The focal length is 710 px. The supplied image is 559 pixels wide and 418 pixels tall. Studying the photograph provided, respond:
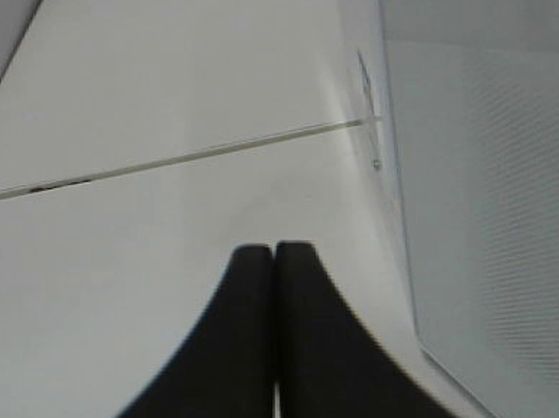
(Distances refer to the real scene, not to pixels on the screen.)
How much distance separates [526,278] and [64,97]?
0.57 m

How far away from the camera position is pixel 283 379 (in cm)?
10.0

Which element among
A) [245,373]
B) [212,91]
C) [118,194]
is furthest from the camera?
[212,91]

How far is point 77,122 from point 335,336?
63.8 centimetres

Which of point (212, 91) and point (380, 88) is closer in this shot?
point (380, 88)

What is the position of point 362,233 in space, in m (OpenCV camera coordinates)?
(0.056, 0.016, 0.486)

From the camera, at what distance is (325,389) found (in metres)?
0.08

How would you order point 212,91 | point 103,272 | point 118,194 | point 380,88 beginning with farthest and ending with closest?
point 212,91, point 118,194, point 103,272, point 380,88

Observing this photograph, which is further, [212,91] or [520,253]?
[212,91]

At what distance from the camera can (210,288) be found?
18.73 inches

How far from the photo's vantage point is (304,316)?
0.310 feet

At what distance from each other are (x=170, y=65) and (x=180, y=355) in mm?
685

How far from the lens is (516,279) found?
0.29 metres

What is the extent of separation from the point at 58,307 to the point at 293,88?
0.29 m

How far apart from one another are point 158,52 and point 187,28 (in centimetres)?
5.7

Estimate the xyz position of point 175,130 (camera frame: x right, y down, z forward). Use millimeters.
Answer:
(-94, -71, 641)

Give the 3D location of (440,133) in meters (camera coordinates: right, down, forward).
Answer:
(0.064, -0.030, 0.281)

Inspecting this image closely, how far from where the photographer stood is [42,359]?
1.499ft

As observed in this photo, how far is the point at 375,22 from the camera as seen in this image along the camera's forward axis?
0.903 ft

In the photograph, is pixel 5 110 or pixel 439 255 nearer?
pixel 439 255

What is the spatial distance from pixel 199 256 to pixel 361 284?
0.392 feet

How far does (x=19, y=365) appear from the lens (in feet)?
1.50

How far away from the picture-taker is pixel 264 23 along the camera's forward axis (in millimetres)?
778
